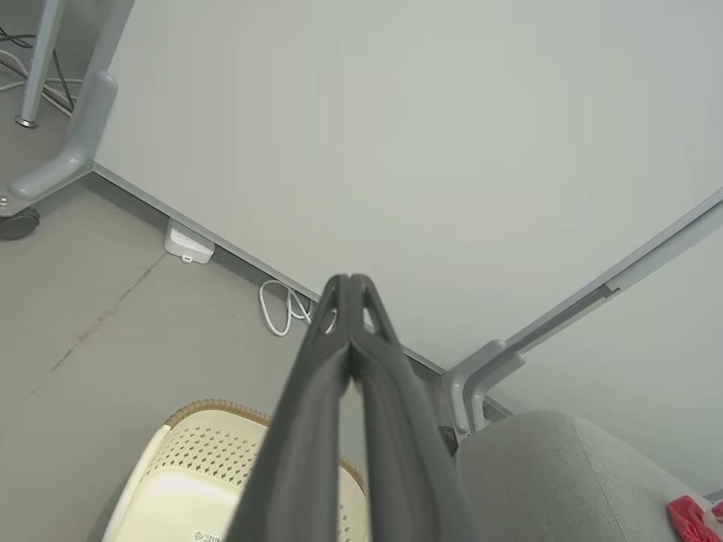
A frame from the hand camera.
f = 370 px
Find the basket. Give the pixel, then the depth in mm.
(195, 466), 496mm
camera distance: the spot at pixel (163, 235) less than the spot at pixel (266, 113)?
No
